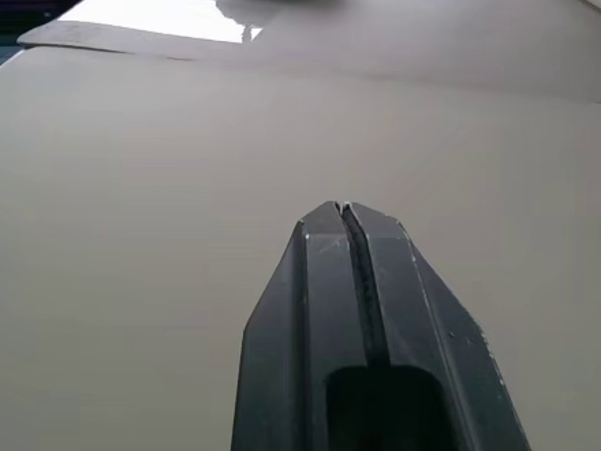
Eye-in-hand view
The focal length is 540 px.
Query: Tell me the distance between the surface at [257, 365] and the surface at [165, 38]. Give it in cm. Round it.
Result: 24
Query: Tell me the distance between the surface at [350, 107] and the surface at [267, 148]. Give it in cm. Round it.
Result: 5
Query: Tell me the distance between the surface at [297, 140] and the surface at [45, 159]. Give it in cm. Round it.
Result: 9
